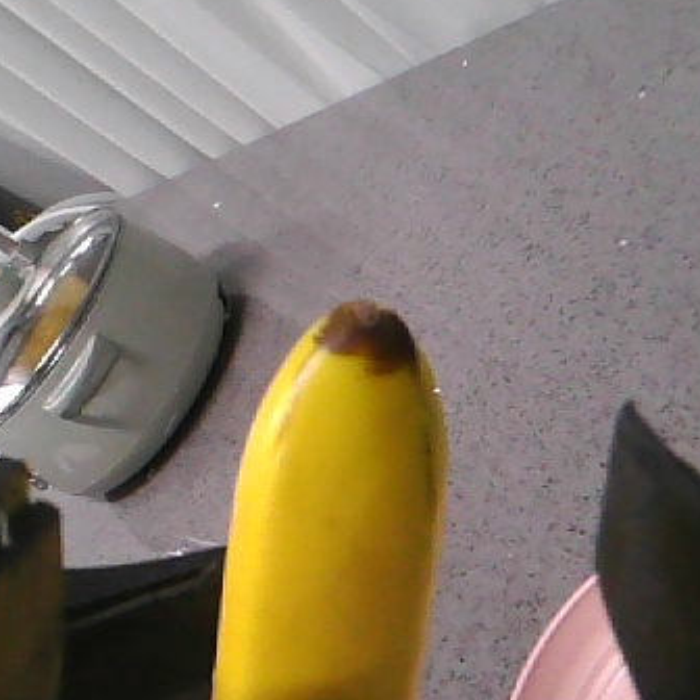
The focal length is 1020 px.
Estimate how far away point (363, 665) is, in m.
0.176
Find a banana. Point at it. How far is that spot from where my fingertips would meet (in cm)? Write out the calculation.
Where the fingertips would meet: at (328, 526), depth: about 11.7 cm
Banana: at (342, 471), depth: about 16.7 cm
Ahead = object depth - fingertip depth = 16.7 - 11.7 = 5.0 cm
Right of the fingertips: about 0.4 cm
Down from the fingertips: about 0.5 cm
Total distance = sqrt(ahead^2 + right^2 + down^2) = sqrt(5.0^2 + 0.4^2 + 0.5^2) = 5.0 cm
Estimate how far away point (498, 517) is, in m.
0.530
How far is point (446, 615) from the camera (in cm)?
52.1
